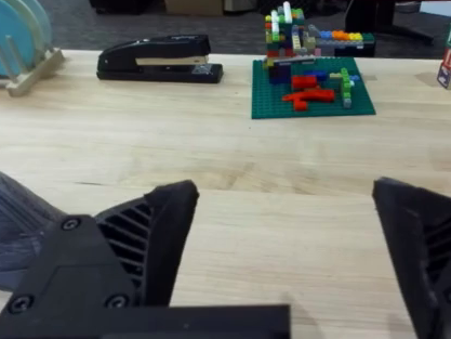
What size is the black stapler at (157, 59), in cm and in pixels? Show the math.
True span ≈ 16.1 cm
Edge pixels: (98, 59), (208, 59)
Apparent span = 208 − 98 = 110 px
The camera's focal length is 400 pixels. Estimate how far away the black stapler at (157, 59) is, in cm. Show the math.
Distance from the camera = focal length × true span ÷ apparent span = 400 × 16.1 ÷ 110 = 58.5 cm
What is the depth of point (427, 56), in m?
2.500
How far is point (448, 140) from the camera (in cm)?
46.7
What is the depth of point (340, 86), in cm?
54.5
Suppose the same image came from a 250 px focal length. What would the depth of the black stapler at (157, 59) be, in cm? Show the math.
Distance from the camera = focal length × true span ÷ apparent span = 250 × 16.1 ÷ 110 = 36.6 cm
